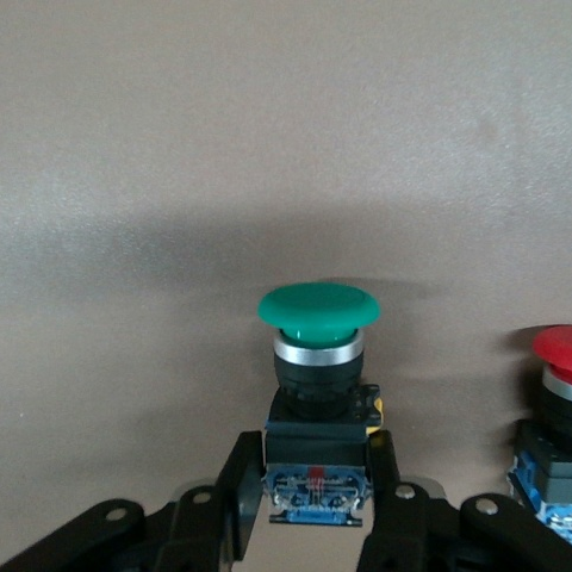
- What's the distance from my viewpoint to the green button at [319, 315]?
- 5.4in
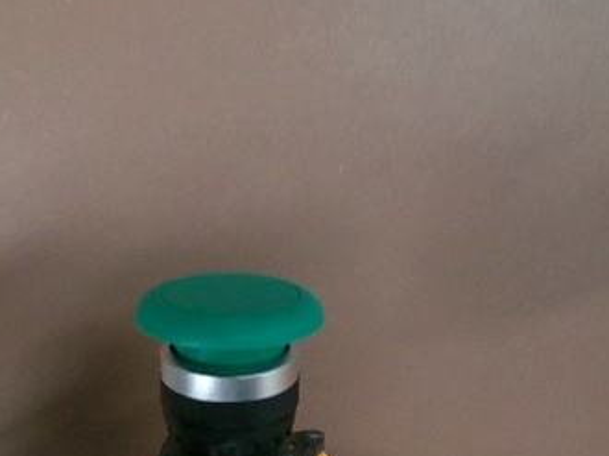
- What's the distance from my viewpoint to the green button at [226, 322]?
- 5.4in
